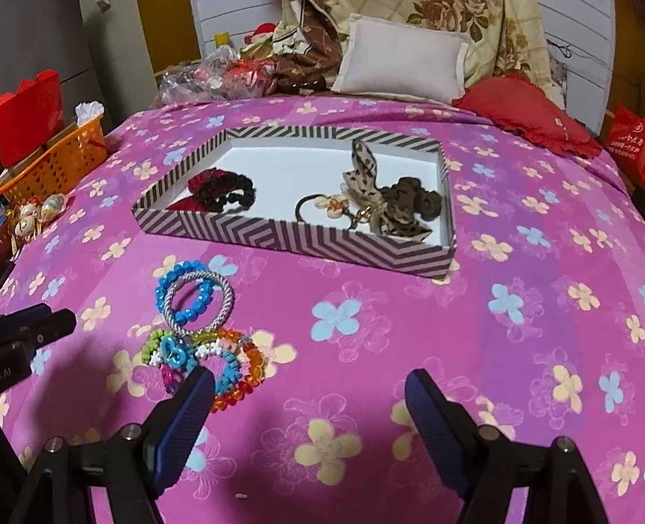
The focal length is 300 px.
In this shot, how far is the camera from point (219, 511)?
11.5 centimetres

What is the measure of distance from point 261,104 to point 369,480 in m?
0.780

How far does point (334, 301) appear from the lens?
8.70 inches

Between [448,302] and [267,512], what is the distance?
0.193 metres

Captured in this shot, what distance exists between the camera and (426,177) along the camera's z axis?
34.8 centimetres

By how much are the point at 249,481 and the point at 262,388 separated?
6.2 centimetres

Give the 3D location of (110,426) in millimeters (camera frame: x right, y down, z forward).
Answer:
(-154, 115, 147)

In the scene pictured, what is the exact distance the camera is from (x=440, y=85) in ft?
2.344

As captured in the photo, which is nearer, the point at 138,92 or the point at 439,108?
the point at 439,108

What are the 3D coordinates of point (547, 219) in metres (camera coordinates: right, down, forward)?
(0.288, -0.063, 0.294)

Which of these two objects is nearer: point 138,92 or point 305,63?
point 305,63

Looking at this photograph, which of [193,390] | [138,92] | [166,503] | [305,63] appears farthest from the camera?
[138,92]

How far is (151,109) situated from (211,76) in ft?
0.906

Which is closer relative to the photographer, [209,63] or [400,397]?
[400,397]

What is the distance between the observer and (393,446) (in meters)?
0.143

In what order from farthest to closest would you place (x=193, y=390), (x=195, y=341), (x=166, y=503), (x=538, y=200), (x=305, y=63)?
1. (x=305, y=63)
2. (x=538, y=200)
3. (x=195, y=341)
4. (x=166, y=503)
5. (x=193, y=390)

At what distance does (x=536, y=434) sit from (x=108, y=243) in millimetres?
468

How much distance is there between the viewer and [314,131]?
1.301 ft

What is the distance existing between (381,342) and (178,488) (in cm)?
16.6

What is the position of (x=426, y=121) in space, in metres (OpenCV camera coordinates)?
(0.207, -0.284, 0.515)

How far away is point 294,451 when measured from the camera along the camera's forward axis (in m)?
0.144

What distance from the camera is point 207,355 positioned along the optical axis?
190 mm

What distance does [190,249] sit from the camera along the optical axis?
0.275 metres
